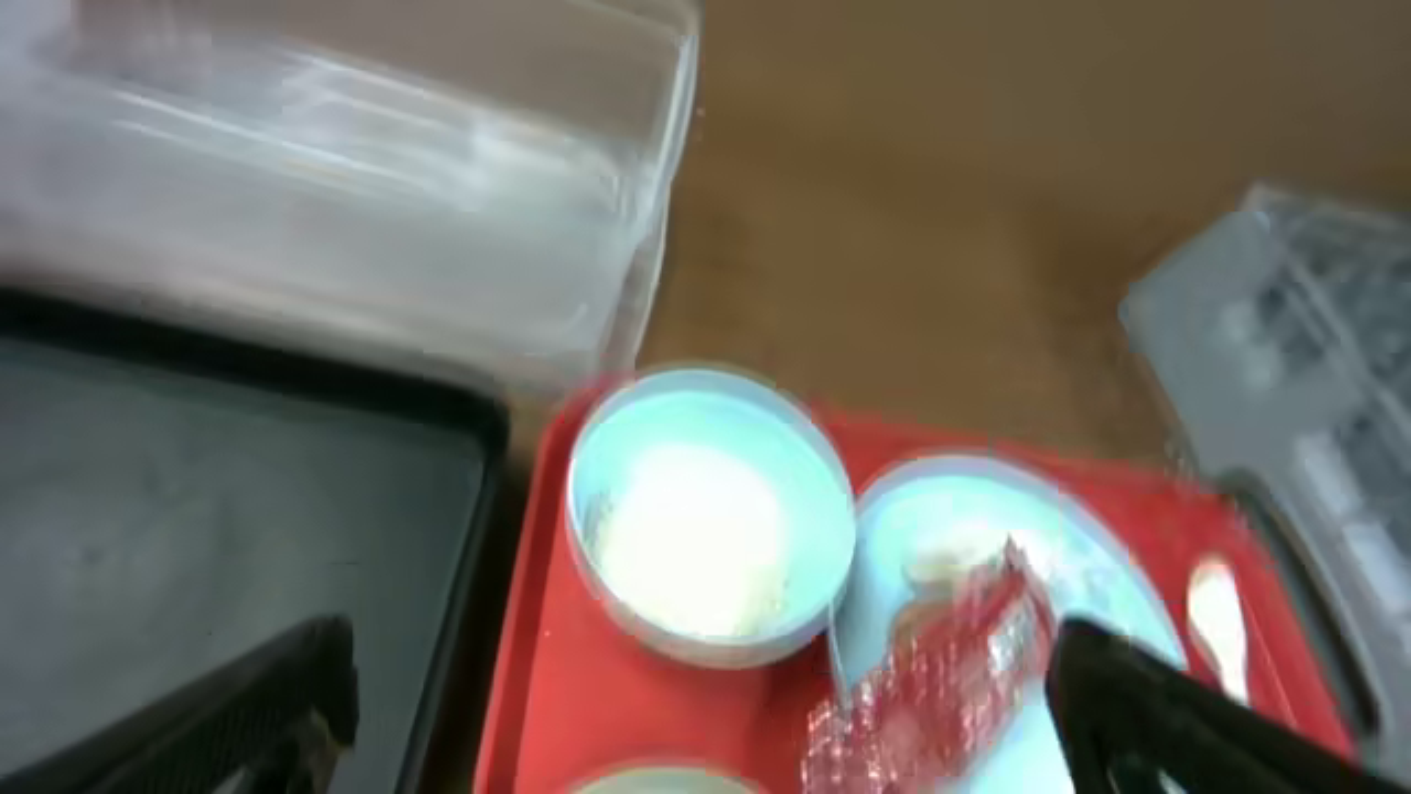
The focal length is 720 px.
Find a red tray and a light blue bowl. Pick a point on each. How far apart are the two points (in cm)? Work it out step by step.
Red tray: at (600, 706), depth ≈ 27.5 cm
Light blue bowl: at (688, 406), depth ≈ 32.2 cm
Offset in the image plane ≈ 12.0 cm
Depth offset = 32.2 − 27.5 = 4.7 cm
Straight-line distance = √(offset in the image plane² + depth offset²) = √(12.0² + 4.7²) = 12.9 cm
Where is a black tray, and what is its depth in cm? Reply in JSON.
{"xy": [248, 486], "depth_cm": 28.2}
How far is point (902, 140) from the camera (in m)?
0.556
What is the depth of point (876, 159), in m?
0.530
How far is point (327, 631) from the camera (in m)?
0.088
